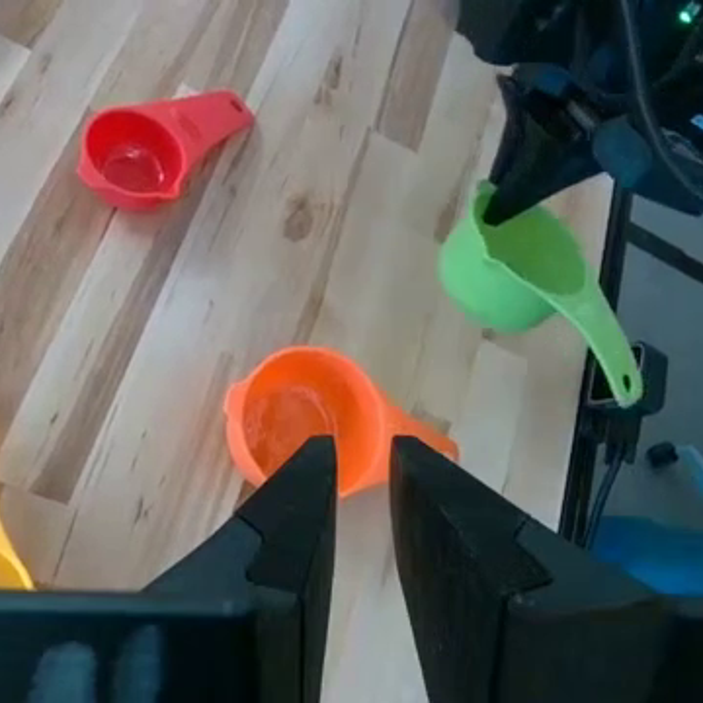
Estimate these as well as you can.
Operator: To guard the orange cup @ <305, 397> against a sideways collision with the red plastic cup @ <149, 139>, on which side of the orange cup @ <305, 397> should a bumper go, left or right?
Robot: left
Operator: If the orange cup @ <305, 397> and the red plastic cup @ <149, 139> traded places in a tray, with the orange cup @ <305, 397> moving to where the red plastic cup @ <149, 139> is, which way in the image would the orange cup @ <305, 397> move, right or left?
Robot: left
